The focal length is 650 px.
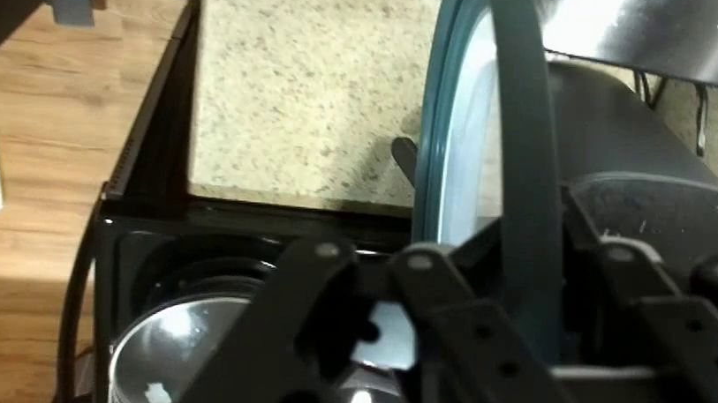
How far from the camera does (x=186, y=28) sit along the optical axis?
139.8 cm

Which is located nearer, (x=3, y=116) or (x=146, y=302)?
(x=146, y=302)

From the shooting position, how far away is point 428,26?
78.0 centimetres

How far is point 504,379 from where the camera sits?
0.282 feet

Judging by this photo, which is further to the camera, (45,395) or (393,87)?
(45,395)

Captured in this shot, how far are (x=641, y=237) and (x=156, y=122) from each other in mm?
737

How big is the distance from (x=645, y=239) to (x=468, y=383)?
1.901 feet

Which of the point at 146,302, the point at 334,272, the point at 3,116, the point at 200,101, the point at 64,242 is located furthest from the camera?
the point at 64,242

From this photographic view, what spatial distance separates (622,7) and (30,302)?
196.6 cm

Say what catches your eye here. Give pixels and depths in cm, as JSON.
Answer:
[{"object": "plate", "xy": [527, 153], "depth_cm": 13.7}]

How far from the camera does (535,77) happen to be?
14.3 cm

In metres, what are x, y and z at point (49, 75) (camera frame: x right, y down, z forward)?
(-0.750, -0.311, 1.653)

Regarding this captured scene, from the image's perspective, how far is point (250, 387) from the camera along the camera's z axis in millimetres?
94

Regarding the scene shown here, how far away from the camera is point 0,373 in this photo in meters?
2.15

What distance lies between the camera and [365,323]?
13.3 cm

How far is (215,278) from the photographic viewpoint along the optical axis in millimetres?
861

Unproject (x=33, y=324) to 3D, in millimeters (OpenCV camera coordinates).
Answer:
(-963, 365, 2063)

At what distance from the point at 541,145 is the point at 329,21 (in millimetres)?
664
